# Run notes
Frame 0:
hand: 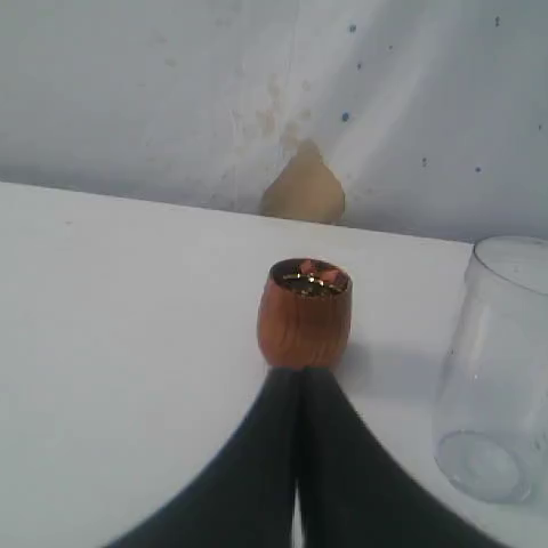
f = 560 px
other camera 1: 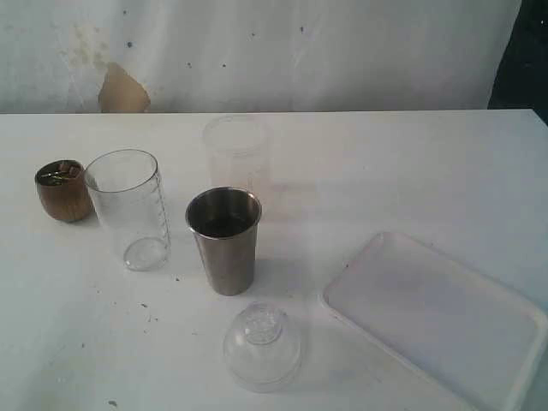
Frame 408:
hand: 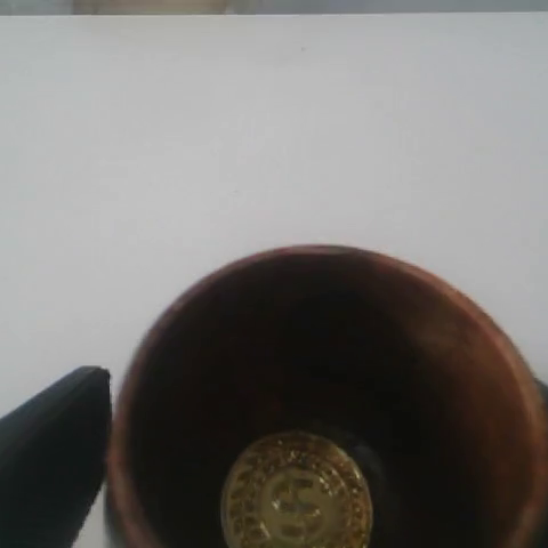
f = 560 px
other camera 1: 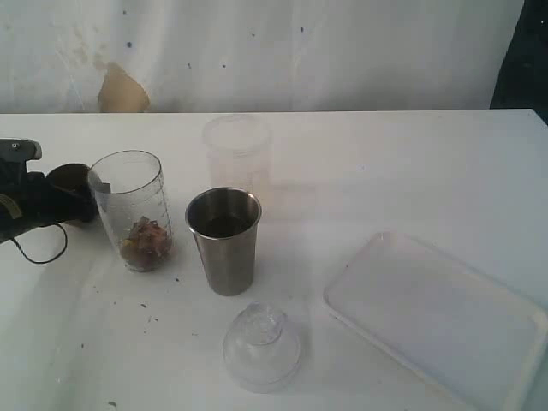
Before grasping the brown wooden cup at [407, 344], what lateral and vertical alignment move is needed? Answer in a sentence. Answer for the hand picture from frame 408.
To face the brown wooden cup at [407, 344] head-on, the hand should translate 0.021 metres to the right and 0.015 metres up.

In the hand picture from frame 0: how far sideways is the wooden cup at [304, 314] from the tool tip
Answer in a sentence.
Seen from the wrist camera, the wooden cup at [304, 314] is offset from the fingertips by 0.008 metres to the right.

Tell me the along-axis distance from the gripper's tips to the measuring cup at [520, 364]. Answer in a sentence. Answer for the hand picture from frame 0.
Depth-wise, along the approach, the measuring cup at [520, 364] lies in front of the fingers by 0.164 metres.

